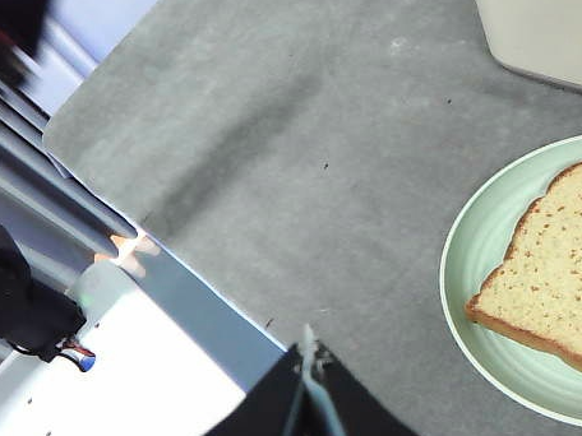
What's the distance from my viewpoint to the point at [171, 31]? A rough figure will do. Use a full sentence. The range from the camera to the point at [171, 31] is 791 mm.
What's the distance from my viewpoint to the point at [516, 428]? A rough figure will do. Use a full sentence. The range from the camera to the point at [516, 428] is 338 mm.
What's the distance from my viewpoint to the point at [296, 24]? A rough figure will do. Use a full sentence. The range from the camera to the point at [296, 24] is 662 mm.
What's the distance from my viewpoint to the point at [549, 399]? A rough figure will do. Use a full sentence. The range from the camera to the point at [549, 399] is 324 mm.
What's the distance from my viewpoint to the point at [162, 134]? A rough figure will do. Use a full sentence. The range from the camera to the point at [162, 134] is 676 mm.
